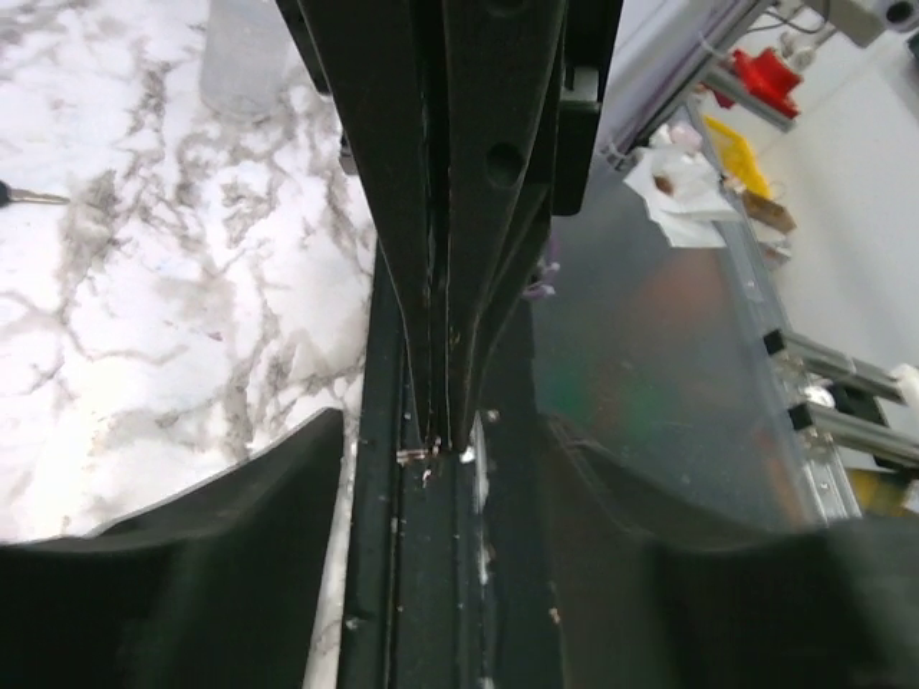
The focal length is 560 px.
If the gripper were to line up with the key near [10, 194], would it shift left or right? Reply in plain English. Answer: The key near [10, 194] lies to the gripper's left.
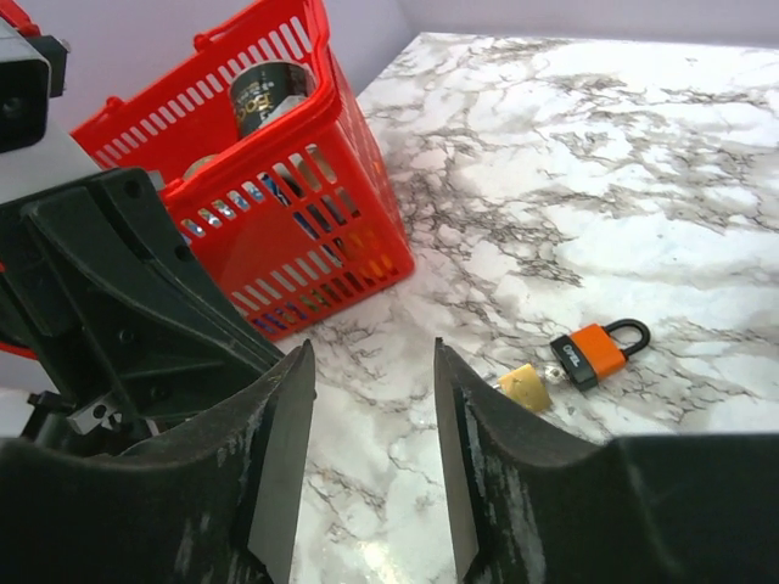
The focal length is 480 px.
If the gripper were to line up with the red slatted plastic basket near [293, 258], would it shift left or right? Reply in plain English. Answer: The red slatted plastic basket near [293, 258] lies to the gripper's left.
